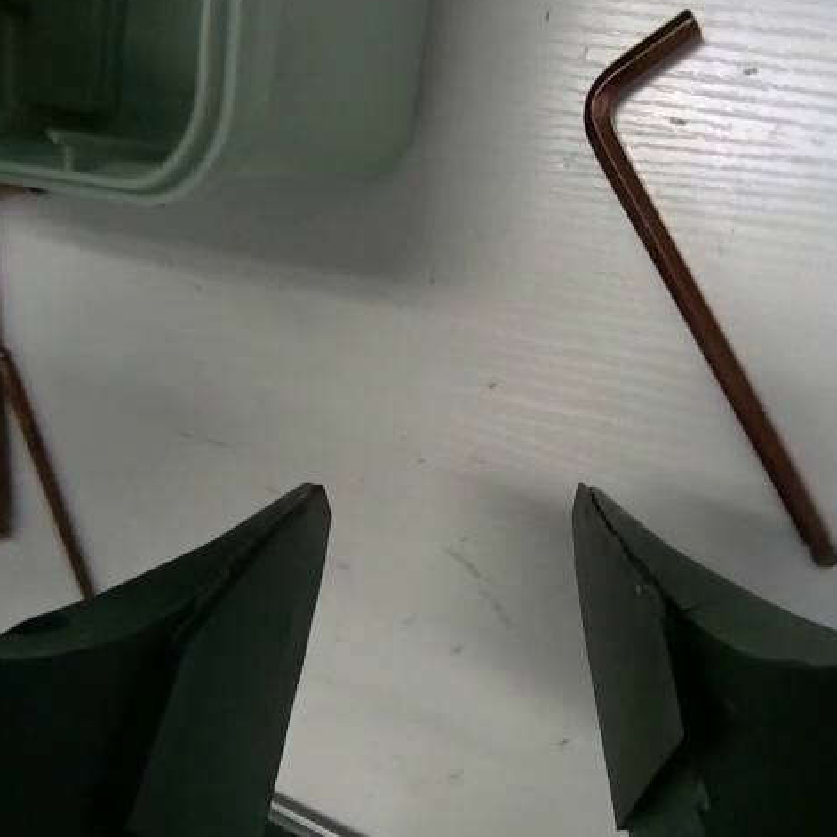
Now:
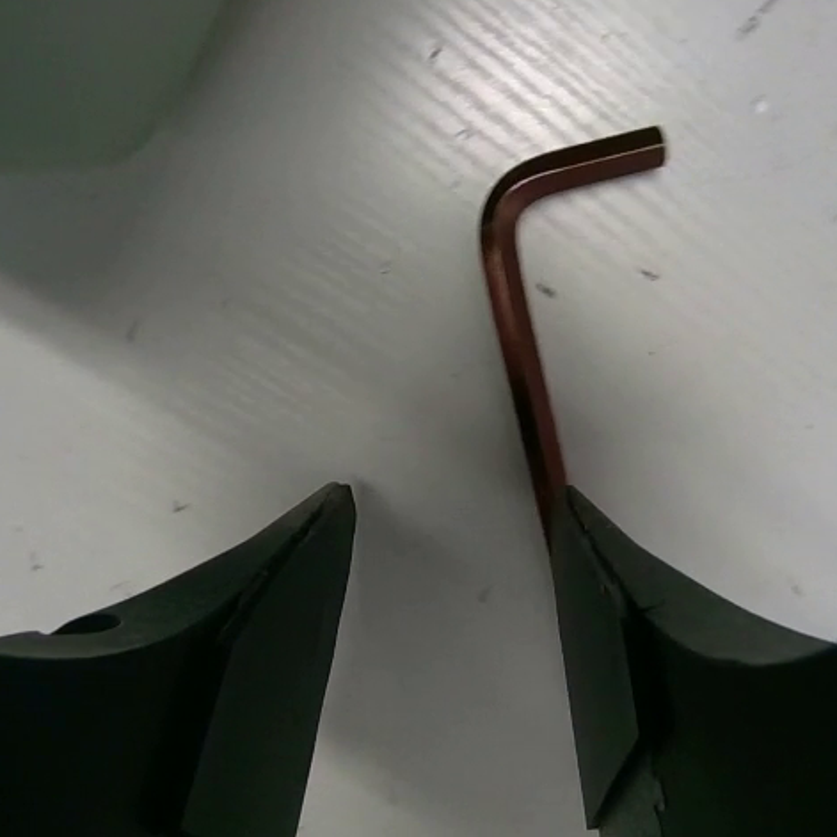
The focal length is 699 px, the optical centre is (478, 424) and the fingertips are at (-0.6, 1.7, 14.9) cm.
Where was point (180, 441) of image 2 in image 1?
[482, 337]
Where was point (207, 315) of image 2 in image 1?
[471, 246]
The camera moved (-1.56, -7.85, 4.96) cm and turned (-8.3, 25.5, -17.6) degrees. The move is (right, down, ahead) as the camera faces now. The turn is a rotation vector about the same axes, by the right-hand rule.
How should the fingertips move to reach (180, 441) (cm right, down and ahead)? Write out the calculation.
Match in image 1: (482, 337)
Lens distortion: small
Corrected for the turn = (482, 337) rotated by (8.3, -25.5, 17.6) degrees = (198, 172)
Disparity in y = 172 - 441 = -269 px
Pixels from centre = 172 - 424 = -252 px
Depth = (focal length * move down - pixels from centre * move ahead) / disparity = (699 * (-7.85) - (-252) * 4.96) / (-269) = (-5487.15 - (-1249.92)) / (-269) = -4237.23 / (-269) = 15.8 cm
Right of the camera = (x - centre x) * depth / focal length = (180 - 478) * 15.8 / 699 = -6.7 cm
Down from the camera = (y - centre y) * depth / focal length = (441 - 424) * 15.8 / 699 = 0.4 cm
Offset = (right, down, depth) - fingertips = (-6.7, 0.4, 15.8) - (-0.6, 1.7, 14.9) = (-6.1, -1.3, 0.9) cm
Is that point where the fingertips would close? no
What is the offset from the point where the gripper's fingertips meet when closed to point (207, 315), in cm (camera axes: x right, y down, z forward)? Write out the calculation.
Match in image 1: (471, 246)
Lens distortion: small
Corrected for the turn = (471, 246) rotated by (8.3, -25.5, 17.6) degrees = (216, 65)
Disparity in y = 65 - 315 = -250 px
Pixels from centre = 65 - 424 = -359 px
Depth = (focal length * move down - pixels from centre * move ahead) / disparity = (699 * (-7.85) - (-359) * 4.96) / (-250) = (-5487.15 - (-1780.64)) / (-250) = -3706.51 / (-250) = 14.8 cm
Right of the camera = (x - centre x) * depth / focal length = (207 - 478) * 14.8 / 699 = -5.7 cm
Down from the camera = (y - centre y) * depth / focal length = (315 - 424) * 14.8 / 699 = -2.3 cm
Offset = (right, down, depth) - fingertips = (-5.7, -2.3, 14.8) - (-0.6, 1.7, 14.9) = (-5.1, -4.0, -0.1) cm
Is that point where the fingertips would close? no
